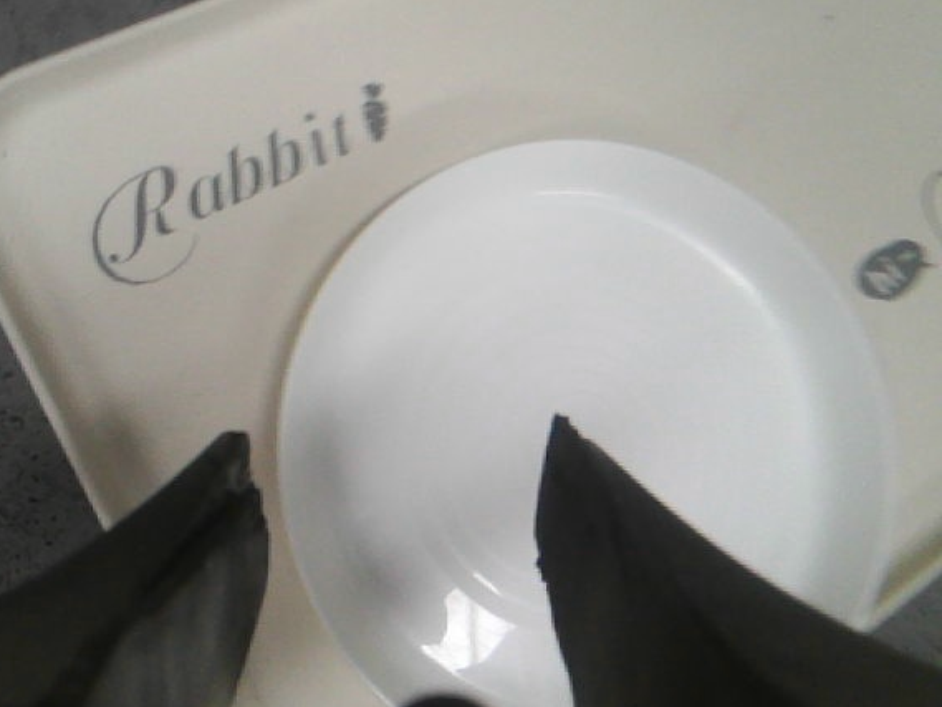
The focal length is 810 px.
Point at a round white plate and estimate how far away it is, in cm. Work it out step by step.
Pixel: (598, 283)
Edge pixels: (291, 538), (854, 317)
Size in pixels = √((854 - 291)² + (538 - 317)²) = 605 px
Real size ≈ 18.3 cm
Depth = focal length × real size / size in pixels = 810 × 18.3 / 605 = 24.5 cm
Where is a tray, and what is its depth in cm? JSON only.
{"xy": [156, 189], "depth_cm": 24.1}
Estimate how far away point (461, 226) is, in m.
0.246
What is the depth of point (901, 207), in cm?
29.4
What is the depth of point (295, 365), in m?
0.217
